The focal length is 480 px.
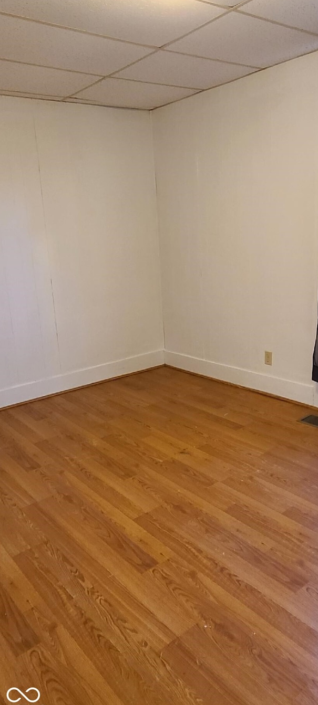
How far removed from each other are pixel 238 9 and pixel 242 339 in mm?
2170

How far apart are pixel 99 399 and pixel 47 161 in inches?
73.1

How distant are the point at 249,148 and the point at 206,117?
1.70ft

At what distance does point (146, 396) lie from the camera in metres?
3.78

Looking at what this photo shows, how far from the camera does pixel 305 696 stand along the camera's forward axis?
4.38 ft

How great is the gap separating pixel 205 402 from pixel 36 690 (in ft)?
7.71

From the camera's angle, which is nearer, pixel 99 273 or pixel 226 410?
pixel 226 410

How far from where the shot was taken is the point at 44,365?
382 centimetres

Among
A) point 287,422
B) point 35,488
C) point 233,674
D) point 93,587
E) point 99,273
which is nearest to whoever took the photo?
point 233,674

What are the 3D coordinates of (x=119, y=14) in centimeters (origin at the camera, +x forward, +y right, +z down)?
(212, -18, -152)

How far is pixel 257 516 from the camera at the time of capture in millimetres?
2154

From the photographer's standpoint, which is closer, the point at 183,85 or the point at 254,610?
the point at 254,610

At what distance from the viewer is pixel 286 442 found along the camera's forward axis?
9.33 ft

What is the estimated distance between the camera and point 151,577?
1820 mm

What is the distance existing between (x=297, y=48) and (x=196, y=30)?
0.71 m

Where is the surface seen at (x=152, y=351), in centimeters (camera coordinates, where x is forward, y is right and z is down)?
(449, -6, 0)

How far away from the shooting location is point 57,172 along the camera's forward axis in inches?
143

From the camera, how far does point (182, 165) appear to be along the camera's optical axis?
392 centimetres

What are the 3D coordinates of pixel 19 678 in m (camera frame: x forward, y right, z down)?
(1.44, -0.42, 0.98)

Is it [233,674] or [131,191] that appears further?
[131,191]

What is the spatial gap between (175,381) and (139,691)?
282cm

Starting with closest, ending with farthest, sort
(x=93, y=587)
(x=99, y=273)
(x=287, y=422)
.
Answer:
(x=93, y=587) → (x=287, y=422) → (x=99, y=273)

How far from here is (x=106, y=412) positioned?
11.4 ft
